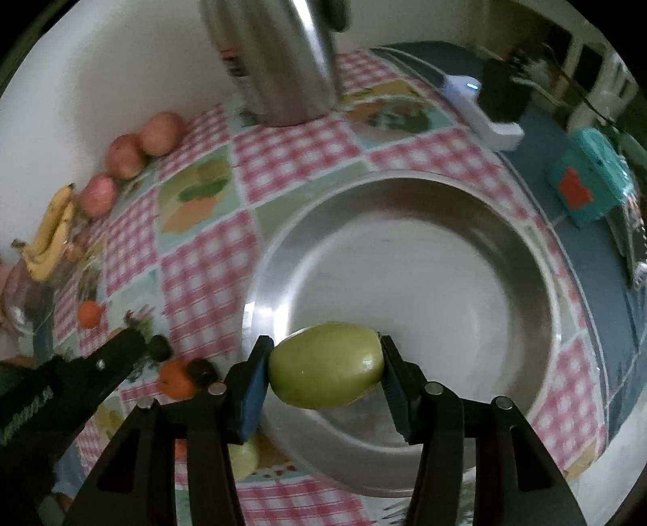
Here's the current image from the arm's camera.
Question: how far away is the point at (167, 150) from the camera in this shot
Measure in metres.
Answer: Somewhere near 0.28 metres.

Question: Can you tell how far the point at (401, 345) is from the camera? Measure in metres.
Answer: I'd estimate 0.17 metres.

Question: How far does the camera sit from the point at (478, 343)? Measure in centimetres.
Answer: I'd estimate 15 centimetres.

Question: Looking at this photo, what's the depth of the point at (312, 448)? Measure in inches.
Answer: Looks like 5 inches.

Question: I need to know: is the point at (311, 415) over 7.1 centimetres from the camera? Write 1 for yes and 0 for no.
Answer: 1

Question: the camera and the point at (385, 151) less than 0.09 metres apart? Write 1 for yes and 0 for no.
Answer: 0

